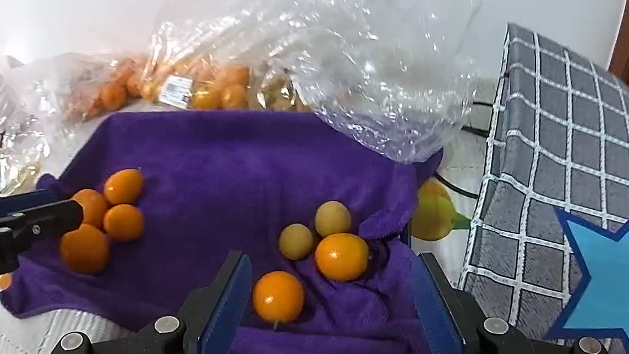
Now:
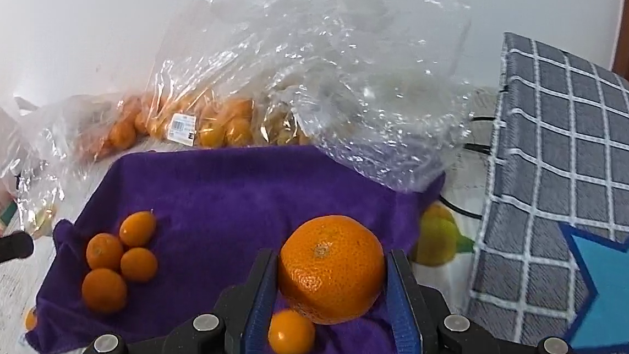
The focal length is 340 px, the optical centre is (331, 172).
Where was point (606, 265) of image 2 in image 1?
[599, 252]
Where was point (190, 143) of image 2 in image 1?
[184, 106]
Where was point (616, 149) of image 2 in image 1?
[610, 143]
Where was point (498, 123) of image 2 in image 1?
[498, 107]
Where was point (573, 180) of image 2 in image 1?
[569, 168]
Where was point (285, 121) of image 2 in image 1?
[283, 88]
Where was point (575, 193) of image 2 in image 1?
[570, 180]
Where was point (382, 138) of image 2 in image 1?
[382, 110]
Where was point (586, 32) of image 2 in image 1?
[588, 30]
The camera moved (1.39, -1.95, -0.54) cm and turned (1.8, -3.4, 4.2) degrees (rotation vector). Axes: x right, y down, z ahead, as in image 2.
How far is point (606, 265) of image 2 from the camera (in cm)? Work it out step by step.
Same point in image 1: (599, 252)
Lens distortion: too large to triangulate
Depth ~ 19.3 cm
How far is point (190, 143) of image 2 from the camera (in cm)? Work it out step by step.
Same point in image 1: (184, 106)
Lens distortion: too large to triangulate
Depth ~ 39.7 cm
